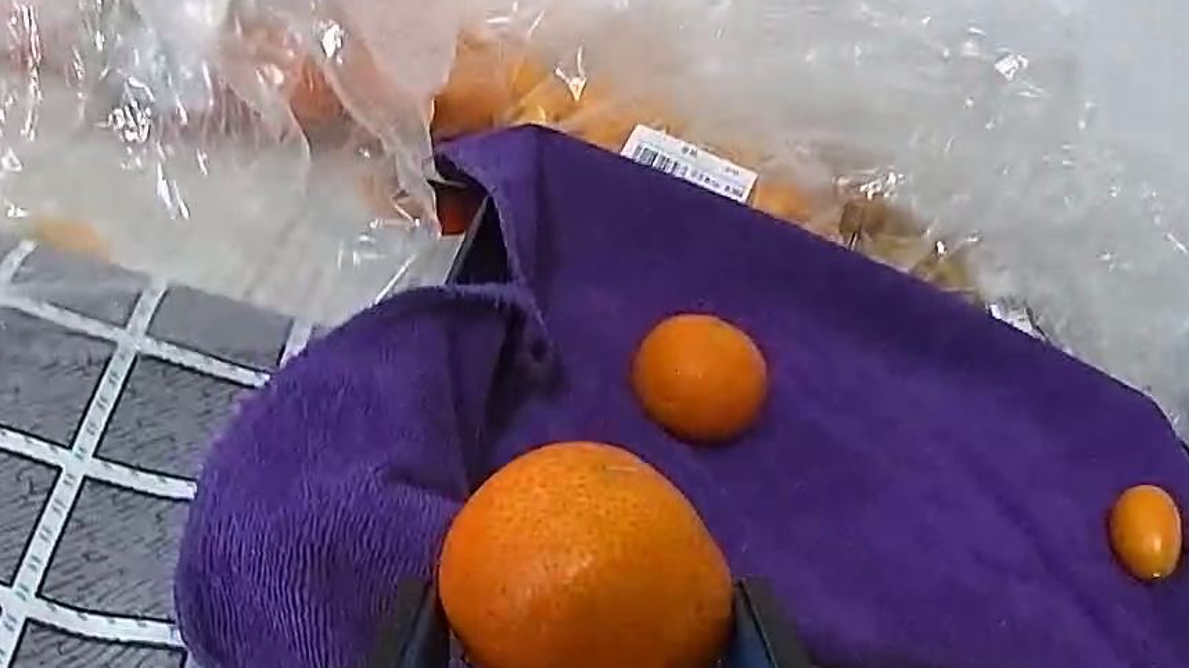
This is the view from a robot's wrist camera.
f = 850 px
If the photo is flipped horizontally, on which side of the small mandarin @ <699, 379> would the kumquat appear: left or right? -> Left
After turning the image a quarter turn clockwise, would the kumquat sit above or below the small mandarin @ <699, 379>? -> Below
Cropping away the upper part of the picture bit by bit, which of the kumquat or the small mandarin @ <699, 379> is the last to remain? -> The kumquat
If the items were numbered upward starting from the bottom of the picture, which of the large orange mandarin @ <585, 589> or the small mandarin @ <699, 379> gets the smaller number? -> The large orange mandarin
